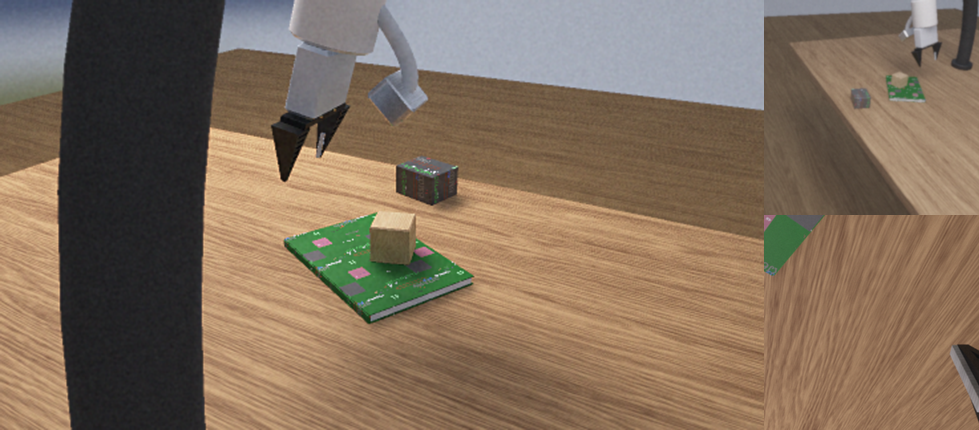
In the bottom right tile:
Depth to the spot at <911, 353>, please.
304 mm
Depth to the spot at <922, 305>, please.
254 mm
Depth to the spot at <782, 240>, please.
179 mm
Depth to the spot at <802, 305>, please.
234 mm
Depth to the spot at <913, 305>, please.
252 mm
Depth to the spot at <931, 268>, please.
225 mm
